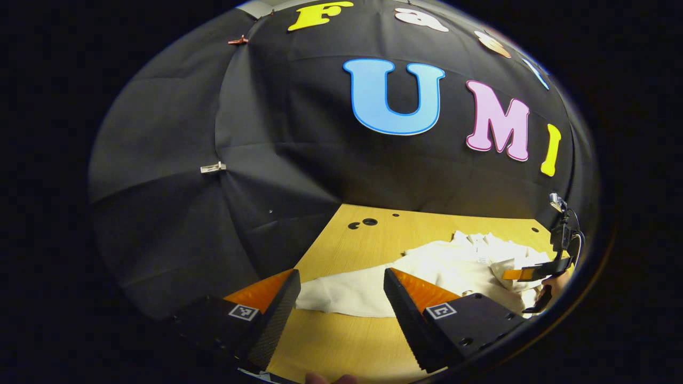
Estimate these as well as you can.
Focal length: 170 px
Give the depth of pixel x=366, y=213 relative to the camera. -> 65.5 cm, roughly.
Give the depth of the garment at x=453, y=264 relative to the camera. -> 32.6 cm, roughly.
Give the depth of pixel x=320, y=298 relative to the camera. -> 26.8 cm, roughly.
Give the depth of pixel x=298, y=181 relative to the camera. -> 63.7 cm, roughly.
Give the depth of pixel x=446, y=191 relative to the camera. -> 56.5 cm, roughly.
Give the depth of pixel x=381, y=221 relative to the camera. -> 59.5 cm, roughly.
